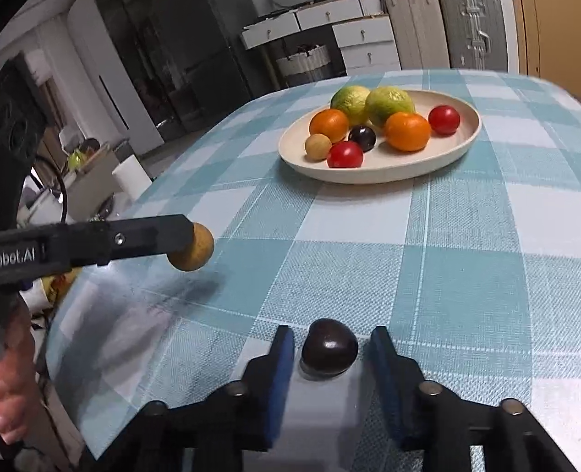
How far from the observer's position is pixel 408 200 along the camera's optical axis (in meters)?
0.217

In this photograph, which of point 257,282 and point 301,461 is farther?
point 257,282

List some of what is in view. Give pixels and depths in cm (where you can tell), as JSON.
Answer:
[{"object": "checked blue-and-white tablecloth", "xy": [454, 271], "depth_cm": 15.5}, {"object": "cream plate", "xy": [463, 143]}, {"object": "dark plum", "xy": [330, 348], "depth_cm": 12.6}]

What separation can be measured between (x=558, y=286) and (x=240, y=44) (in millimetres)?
2781

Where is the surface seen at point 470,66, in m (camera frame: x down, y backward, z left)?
(-1.139, -1.283, -1.076)

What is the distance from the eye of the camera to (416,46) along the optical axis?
138.9 cm

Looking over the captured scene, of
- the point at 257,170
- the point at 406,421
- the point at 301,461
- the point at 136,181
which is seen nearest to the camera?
the point at 406,421

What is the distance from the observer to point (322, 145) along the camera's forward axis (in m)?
0.293

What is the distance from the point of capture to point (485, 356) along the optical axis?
0.110 m

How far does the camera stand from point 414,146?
249 millimetres

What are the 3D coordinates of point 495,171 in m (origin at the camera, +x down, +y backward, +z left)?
(-0.066, -0.207, -0.186)

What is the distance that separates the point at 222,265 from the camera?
247 mm

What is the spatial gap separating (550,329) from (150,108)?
12.827 feet

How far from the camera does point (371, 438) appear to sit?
0.345 feet

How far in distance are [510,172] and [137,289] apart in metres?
0.401

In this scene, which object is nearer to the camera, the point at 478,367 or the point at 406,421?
the point at 406,421

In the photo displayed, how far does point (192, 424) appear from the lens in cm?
6.6

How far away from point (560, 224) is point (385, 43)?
1.907 metres
